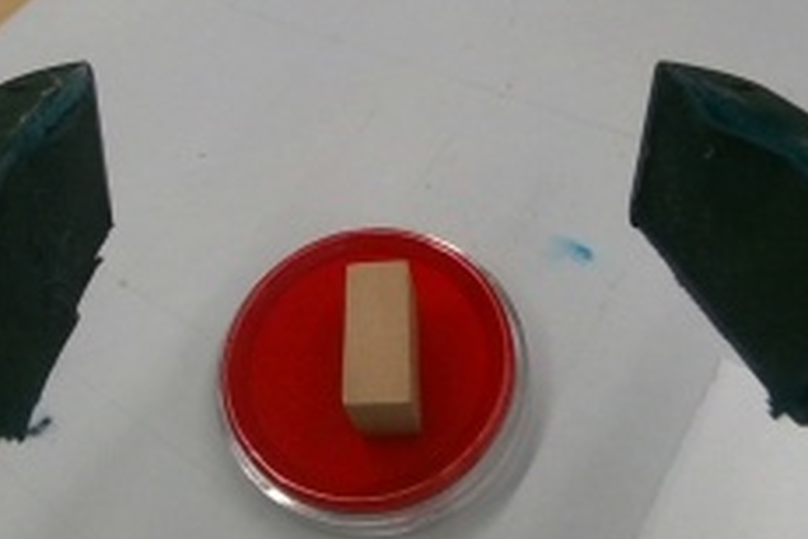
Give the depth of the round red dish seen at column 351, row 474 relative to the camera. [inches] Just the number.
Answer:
7.0
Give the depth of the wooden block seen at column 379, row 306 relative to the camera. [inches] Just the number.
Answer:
7.0
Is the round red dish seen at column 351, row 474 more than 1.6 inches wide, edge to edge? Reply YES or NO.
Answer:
YES
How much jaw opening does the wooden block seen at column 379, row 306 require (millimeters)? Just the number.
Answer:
17
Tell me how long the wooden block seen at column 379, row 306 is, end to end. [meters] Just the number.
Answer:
0.038
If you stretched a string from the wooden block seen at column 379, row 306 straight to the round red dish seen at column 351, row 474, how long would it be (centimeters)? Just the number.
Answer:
4.0
